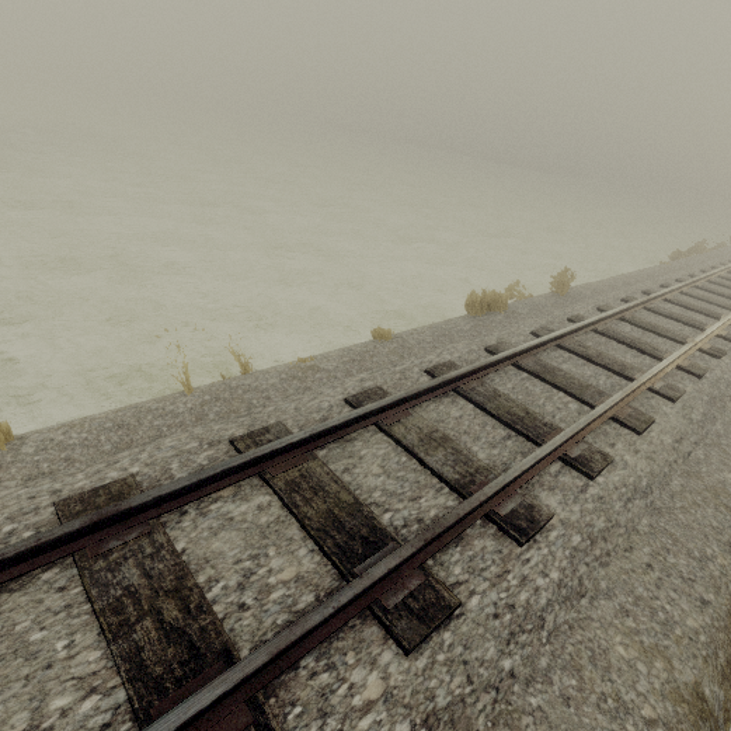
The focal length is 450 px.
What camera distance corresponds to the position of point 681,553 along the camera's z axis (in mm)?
4144

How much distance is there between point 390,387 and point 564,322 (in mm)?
4821

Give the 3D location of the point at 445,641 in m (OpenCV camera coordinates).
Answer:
(0.55, 1.87, 3.06)

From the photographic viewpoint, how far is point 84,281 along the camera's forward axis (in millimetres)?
10147

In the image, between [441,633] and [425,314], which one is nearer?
[441,633]

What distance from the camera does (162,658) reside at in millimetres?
2766

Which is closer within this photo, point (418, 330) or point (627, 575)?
point (627, 575)

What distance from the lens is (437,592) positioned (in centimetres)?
331

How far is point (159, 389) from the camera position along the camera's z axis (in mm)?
7235

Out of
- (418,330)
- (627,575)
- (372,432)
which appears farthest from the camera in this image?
(418,330)

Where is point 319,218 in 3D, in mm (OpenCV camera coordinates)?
(-1896, -6240, 18959)

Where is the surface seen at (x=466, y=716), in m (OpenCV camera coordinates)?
(0.63, 2.16, 2.78)

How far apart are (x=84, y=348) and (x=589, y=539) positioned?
26.3ft

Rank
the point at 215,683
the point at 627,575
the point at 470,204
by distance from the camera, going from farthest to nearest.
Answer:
the point at 470,204, the point at 627,575, the point at 215,683

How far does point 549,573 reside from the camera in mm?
3659

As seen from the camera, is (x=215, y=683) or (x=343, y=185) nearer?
(x=215, y=683)

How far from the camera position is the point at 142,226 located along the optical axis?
1409 centimetres

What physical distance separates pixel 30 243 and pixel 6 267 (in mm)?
1682

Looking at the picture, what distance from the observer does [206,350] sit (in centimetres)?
850

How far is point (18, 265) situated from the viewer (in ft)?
33.6
